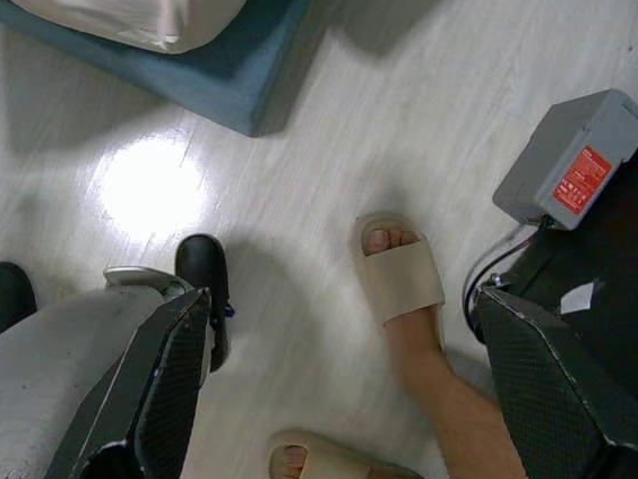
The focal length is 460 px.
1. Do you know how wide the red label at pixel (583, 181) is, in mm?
46 mm
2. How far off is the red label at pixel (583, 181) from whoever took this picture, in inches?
23.8 in
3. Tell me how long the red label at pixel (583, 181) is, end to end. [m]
0.079 m
